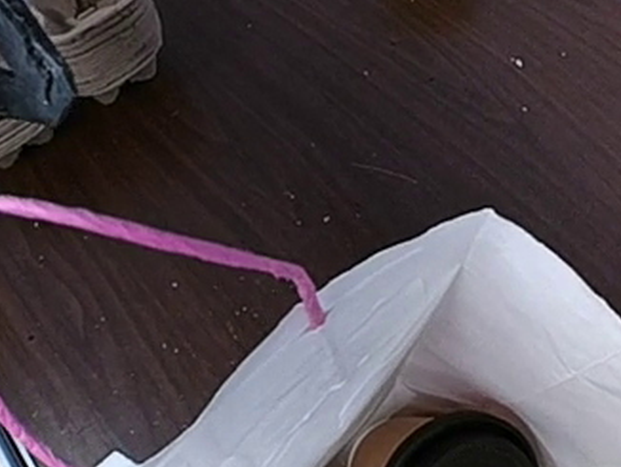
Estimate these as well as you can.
- depth to pixel <178, 323> (millimeters): 465
- foreground pick, pixel <63, 105> vs pixel <151, 92>: pixel <63, 105>
- measured depth of pixel <200, 397> (millimeters): 437
- distance between pixel <109, 304> and pixel <178, 323> (millimeters): 59
- pixel <591, 81> z-depth (millimeters): 543
- Euclidean pixel <63, 105>–pixel <52, 65> (millimeters): 11
- distance from pixel <151, 92> to pixel <591, 81> (millimeters): 406
- distance camera to pixel <109, 304> (millimeters): 476
